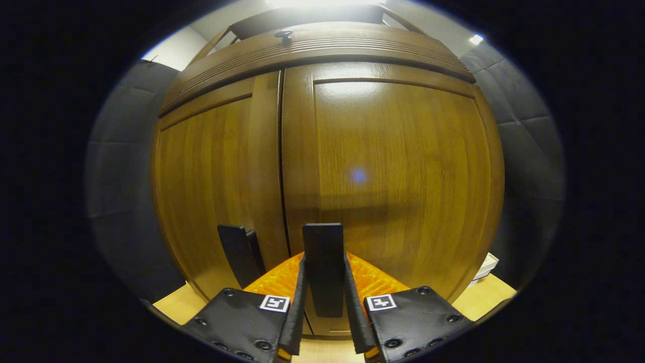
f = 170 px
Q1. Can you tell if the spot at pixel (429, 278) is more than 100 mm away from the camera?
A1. yes

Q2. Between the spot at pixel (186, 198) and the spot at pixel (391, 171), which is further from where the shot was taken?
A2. the spot at pixel (186, 198)

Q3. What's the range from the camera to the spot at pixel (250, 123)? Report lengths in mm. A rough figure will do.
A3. 146 mm

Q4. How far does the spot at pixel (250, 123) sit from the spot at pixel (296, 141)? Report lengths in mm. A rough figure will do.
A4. 58 mm

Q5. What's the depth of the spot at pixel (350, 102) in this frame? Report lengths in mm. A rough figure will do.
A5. 136 mm

